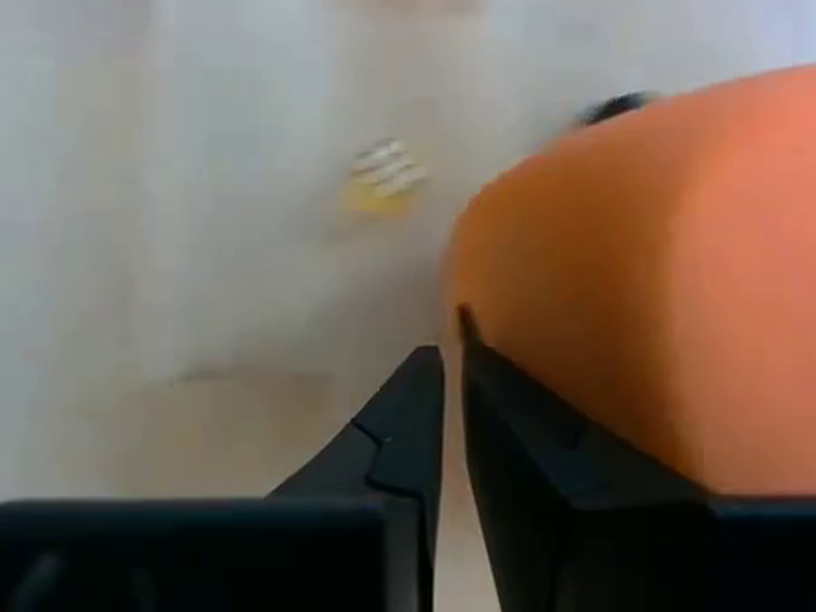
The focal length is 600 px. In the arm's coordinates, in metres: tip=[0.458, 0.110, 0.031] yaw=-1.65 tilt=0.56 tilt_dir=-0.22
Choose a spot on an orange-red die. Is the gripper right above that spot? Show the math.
Orange-red die: at (741, 264)
Where the gripper would land: (437, 384)
Offset right in the picture ≈ 0.023 m
Offset up in the picture ≈ 0.012 m
Picture right, in the arm's axes = (cos(yaw), sin(yaw)) = (cos(-1.65), sin(-1.65)) = (-0.079, -0.997)
Picture up, in the arm's axes = (-sin(yaw), cos(yaw)) = (0.997, -0.079)
Move = offset right × picture right + offset up × picture up = 0.023 × (-0.079, -0.997) + 0.012 × (0.997, -0.079) = (0.010, -0.024) m
Target = tip + move = (0.458, 0.110) + (0.010, -0.024) = (0.468, 0.086) m
Distance to move = √(0.010² + (-0.024)²) = 0.026 m
Lined up (within 0.02 m)? 0.026 ≥ 0.02, so no
